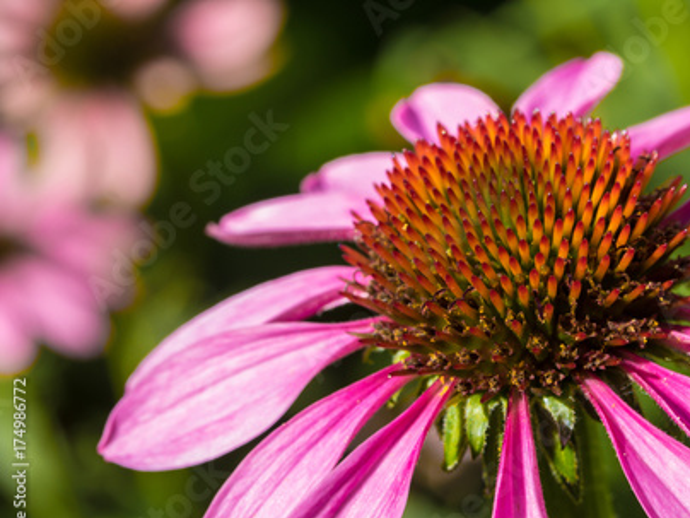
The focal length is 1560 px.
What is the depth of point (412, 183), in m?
0.159
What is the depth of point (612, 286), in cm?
14.7
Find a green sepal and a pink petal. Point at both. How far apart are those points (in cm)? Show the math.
Green sepal: pixel (453, 435), depth ≈ 14.2 cm
Pink petal: pixel (221, 394), depth ≈ 15.1 cm
Gap across the image ≈ 2.2 cm
Depth gap = 15.1 − 14.2 = 0.9 cm
Total distance = √(gap across the image² + depth gap²) = √(2.2² + 0.9²) = 2.4 cm
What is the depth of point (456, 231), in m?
0.153
